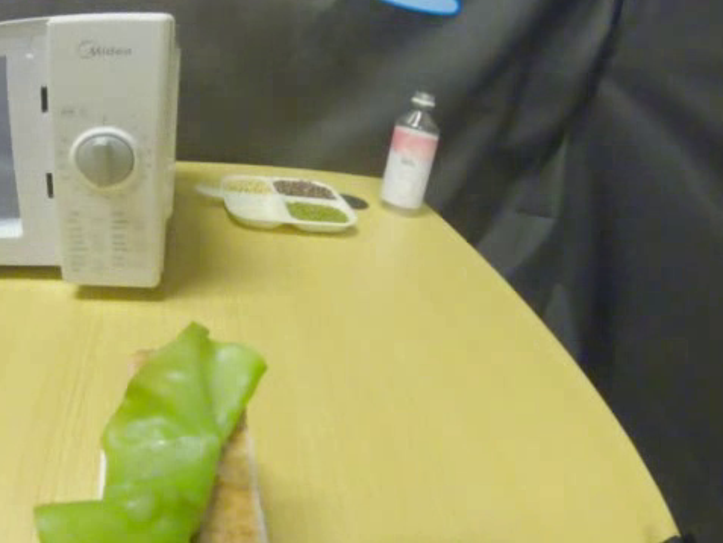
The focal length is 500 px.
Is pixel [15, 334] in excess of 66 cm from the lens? No
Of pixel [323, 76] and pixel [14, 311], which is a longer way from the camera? Pixel [323, 76] is farther.
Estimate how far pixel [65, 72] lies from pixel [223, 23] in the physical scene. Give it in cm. approx 42.8 cm
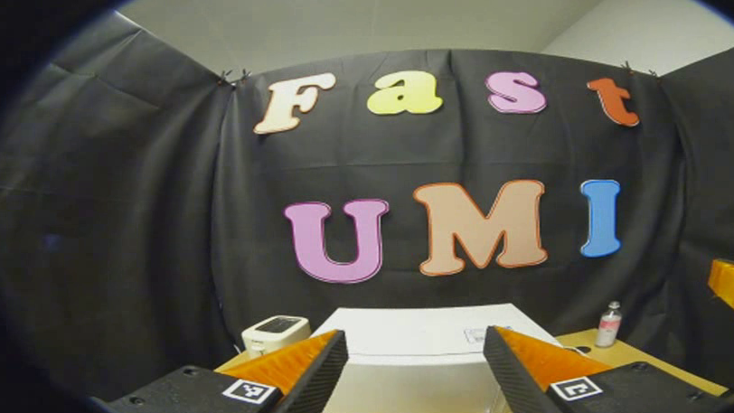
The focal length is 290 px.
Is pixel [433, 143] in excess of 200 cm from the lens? No
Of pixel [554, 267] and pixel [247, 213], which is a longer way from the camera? Pixel [247, 213] is farther.
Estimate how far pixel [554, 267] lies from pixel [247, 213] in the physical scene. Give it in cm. approx 88.8 cm
